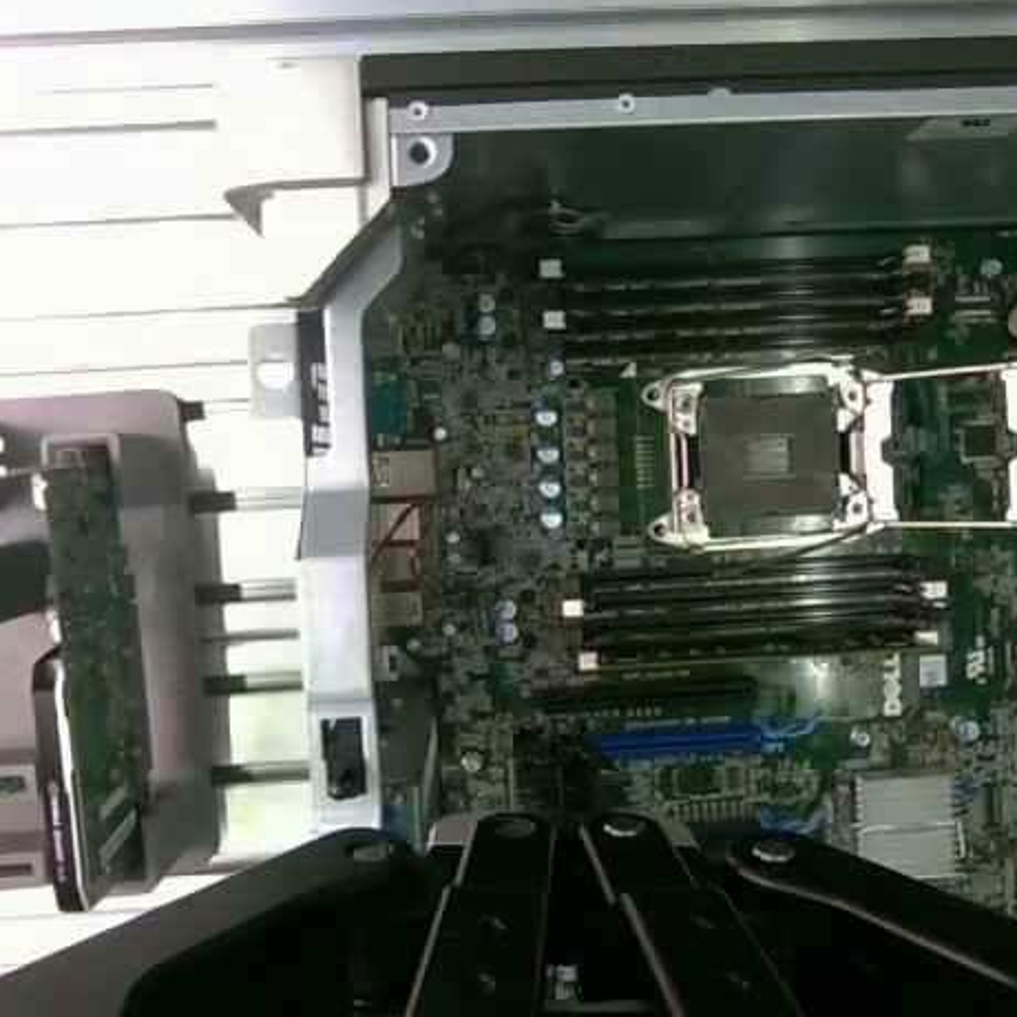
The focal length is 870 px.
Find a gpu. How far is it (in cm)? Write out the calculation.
Pixel: (96, 668)
Endpoints: (73, 446), (102, 896)
Span in pixels = √((102 - 73)² + (896 - 446)²) = 451 px
Physical span ≈ 16.4 cm
Distance = focal length × physical span / span in pixels = 870 × 16.4 / 451 = 31.6 cm
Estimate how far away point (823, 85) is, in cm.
20.9
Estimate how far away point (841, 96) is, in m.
0.210
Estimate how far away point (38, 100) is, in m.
0.367
